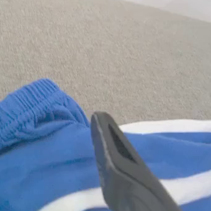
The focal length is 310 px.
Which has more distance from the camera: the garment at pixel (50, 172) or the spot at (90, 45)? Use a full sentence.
Of the spot at (90, 45) and the garment at pixel (50, 172), the camera is farther from the spot at (90, 45).
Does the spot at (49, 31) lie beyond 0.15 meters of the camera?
Yes
